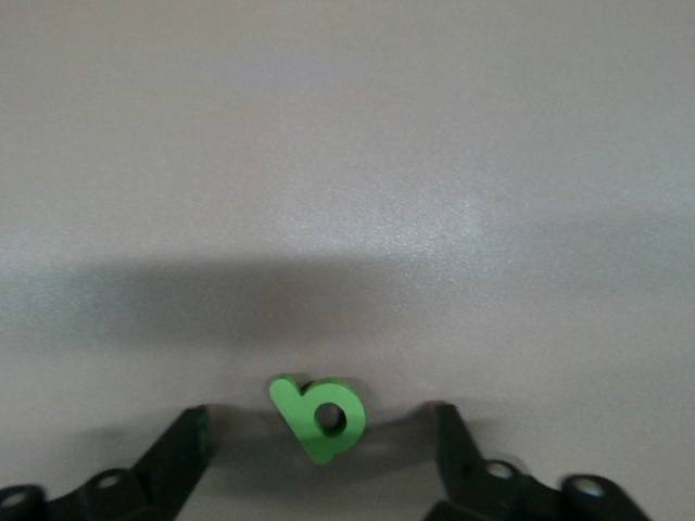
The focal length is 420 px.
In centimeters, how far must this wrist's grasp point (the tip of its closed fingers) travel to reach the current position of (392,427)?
2.8

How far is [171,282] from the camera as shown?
0.149m

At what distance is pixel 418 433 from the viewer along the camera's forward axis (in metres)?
0.153

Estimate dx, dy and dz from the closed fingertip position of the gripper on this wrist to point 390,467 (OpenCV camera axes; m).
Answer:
(0.025, 0.015, -0.011)

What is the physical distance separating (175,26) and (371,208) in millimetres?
97

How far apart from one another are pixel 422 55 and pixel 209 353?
5.26 inches

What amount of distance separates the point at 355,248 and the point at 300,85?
0.205 ft

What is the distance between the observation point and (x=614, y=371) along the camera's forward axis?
0.513 ft

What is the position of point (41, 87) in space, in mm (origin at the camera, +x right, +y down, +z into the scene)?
(-110, -62, 148)

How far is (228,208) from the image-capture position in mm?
150

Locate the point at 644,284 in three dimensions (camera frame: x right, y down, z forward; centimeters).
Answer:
(11.1, 0.9, 15.7)

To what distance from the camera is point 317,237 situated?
15.2 cm

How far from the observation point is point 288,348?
0.496ft

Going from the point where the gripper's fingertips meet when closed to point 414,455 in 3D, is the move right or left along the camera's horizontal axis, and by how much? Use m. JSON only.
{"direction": "right", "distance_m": 0.034}

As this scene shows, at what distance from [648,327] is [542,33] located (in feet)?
0.387

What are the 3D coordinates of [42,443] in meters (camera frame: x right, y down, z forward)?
(-0.108, 0.064, 0.147)

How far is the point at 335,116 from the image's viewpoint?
0.153m

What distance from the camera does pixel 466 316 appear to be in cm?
15.4

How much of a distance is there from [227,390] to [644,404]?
155 mm

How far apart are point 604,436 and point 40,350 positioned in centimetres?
20.8

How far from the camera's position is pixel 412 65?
6.07 inches
